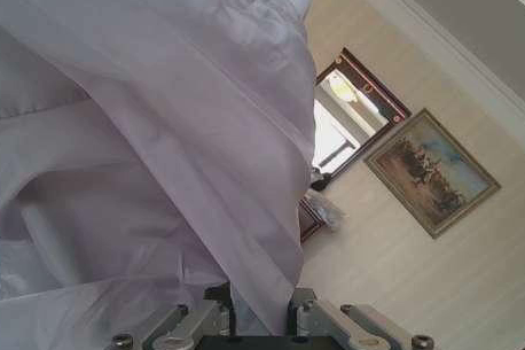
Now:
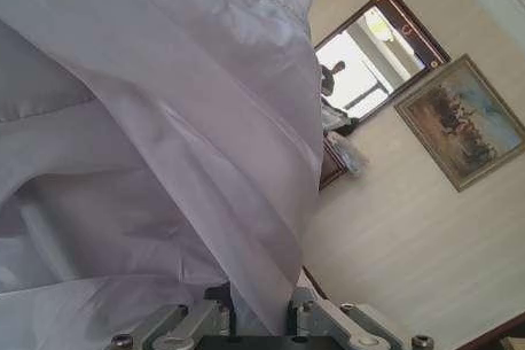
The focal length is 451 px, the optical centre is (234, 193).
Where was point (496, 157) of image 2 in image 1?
[466, 203]
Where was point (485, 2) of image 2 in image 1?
[436, 61]
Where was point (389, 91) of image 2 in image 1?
[357, 147]
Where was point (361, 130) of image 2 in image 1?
[334, 184]
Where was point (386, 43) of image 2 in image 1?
[350, 103]
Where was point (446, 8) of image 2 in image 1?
[402, 68]
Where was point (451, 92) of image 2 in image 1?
[415, 144]
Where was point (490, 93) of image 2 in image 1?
[451, 143]
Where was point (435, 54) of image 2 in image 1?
[396, 109]
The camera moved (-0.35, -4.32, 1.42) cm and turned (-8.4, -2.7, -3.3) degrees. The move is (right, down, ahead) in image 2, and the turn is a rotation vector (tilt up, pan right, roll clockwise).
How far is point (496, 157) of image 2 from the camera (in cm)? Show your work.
Same point in image 1: (466, 203)
Lens distortion: small
Without the rotation = (466, 203) rotated by (8.4, 2.7, 3.3) degrees = (496, 150)
Parallax in y = 150 - 157 = -7 px, too small to triangulate
Depth: about 322.4 cm
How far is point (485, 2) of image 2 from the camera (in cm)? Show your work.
Same point in image 1: (436, 61)
Lens distortion: small
Without the rotation = (436, 61) rotated by (8.4, 2.7, 3.3) degrees = (484, -5)
Parallax in y = -5 - 2 = -7 px, too small to triangulate
Depth: about 318.8 cm
